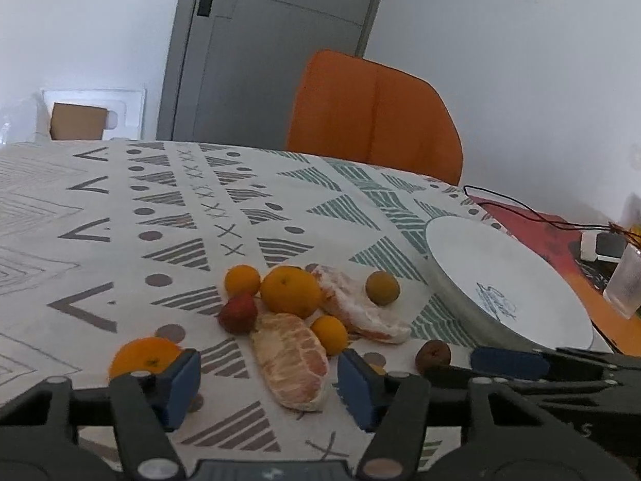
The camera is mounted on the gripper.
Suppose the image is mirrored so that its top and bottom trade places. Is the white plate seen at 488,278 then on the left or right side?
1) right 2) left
1)
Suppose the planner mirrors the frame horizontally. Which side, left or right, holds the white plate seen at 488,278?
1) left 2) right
1)
